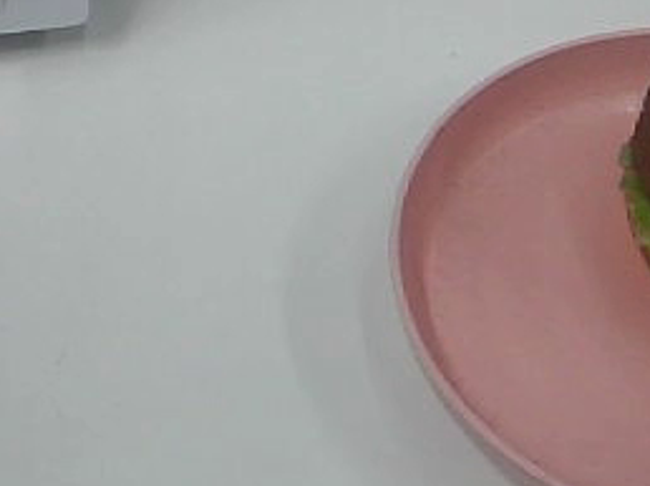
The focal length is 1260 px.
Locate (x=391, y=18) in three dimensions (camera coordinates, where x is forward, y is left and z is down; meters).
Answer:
(0.528, -0.028, -0.094)

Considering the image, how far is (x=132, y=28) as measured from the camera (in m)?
0.537

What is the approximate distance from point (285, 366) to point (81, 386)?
0.220ft

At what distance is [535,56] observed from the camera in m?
0.458

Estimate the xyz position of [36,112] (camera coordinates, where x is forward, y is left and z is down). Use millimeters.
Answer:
(509, 113, -51)

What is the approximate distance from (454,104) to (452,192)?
1.23 inches

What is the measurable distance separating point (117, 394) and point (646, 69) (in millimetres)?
224

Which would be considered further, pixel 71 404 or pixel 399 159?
pixel 399 159

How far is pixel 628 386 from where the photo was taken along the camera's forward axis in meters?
0.397

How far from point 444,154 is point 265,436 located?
0.387 ft

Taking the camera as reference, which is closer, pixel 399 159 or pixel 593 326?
pixel 593 326

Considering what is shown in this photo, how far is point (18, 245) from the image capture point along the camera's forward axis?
0.465m

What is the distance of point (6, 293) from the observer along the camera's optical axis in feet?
1.478

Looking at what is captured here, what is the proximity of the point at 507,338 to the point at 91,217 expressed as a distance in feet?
0.530

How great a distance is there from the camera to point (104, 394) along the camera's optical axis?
1.373ft

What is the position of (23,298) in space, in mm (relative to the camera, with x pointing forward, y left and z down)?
(448, 104, 19)

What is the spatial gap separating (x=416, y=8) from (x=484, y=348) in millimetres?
182

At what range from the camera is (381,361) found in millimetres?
417

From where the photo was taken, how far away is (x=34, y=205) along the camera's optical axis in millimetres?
477

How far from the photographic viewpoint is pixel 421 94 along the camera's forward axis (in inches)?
19.58
